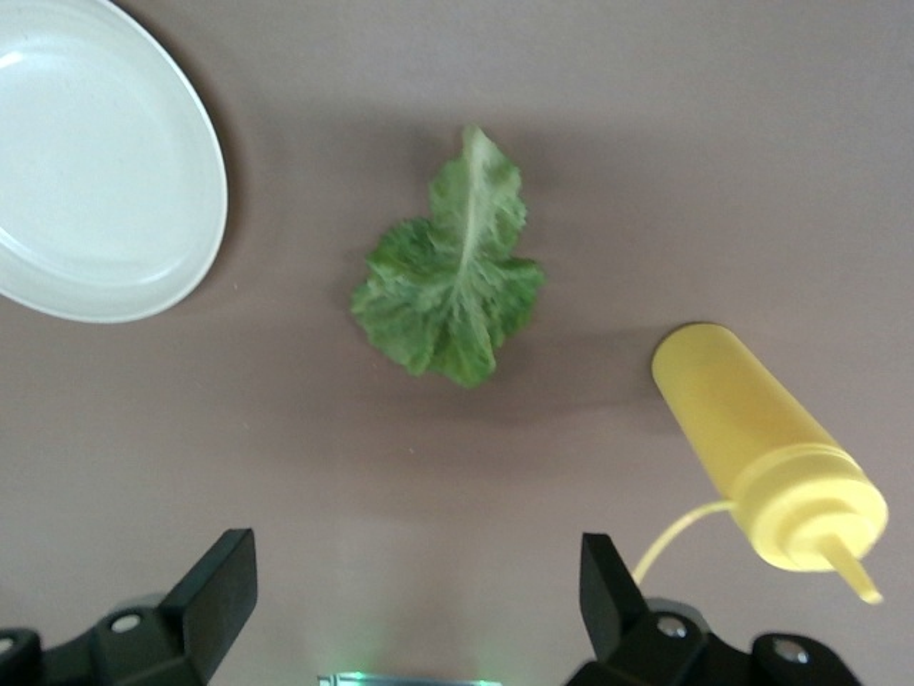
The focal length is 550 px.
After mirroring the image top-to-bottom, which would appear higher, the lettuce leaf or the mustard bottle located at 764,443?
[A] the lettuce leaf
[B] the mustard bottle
B
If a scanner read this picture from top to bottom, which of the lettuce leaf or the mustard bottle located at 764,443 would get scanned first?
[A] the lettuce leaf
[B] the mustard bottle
A
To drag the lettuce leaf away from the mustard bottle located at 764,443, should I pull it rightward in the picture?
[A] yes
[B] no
B
